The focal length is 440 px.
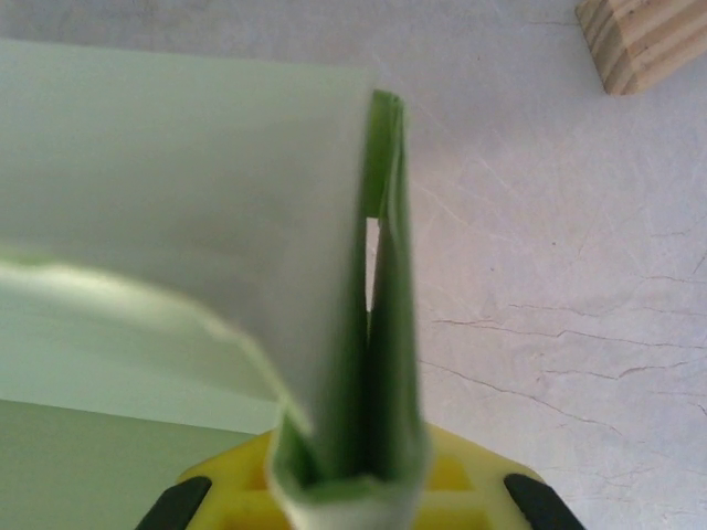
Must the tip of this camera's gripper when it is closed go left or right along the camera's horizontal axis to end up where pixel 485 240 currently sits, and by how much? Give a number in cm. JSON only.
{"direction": "right", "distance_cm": 4.5}

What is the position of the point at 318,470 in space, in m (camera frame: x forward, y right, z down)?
(0.068, -0.005, 0.032)

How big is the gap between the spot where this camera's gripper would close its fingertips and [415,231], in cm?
7.1

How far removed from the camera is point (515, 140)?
13.7 cm

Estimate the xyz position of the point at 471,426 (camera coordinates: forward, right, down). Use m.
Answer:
(0.169, 0.048, 0.063)

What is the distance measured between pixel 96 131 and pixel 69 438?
0.350 ft

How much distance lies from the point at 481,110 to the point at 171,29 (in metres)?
0.092

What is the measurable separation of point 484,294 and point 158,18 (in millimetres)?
130

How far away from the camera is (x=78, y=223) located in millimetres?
120

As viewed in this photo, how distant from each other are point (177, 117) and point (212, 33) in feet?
0.082

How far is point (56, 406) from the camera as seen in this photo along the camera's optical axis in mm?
150

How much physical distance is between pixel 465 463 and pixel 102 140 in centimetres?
12.4

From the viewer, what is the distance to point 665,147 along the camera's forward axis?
14.3 cm

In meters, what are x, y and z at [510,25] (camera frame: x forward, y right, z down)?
(0.126, 0.048, -0.071)

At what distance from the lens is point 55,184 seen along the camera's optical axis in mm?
121

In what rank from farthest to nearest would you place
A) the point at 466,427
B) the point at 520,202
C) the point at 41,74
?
the point at 466,427 > the point at 520,202 > the point at 41,74

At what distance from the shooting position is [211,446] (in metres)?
0.153

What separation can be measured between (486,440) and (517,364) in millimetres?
35

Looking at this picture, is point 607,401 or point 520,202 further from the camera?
point 607,401

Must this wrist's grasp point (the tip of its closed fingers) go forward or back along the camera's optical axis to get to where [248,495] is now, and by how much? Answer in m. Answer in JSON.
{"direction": "back", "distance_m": 0.033}

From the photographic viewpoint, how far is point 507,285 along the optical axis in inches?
5.99

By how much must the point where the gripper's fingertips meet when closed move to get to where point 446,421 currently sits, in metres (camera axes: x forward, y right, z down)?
(0.074, 0.036, 0.025)

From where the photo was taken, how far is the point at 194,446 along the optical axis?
15.4cm

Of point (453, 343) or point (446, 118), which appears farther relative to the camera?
point (453, 343)

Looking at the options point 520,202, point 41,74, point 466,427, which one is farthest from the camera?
point 466,427

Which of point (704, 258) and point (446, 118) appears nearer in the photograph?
point (446, 118)

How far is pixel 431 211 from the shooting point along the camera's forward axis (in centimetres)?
14.1
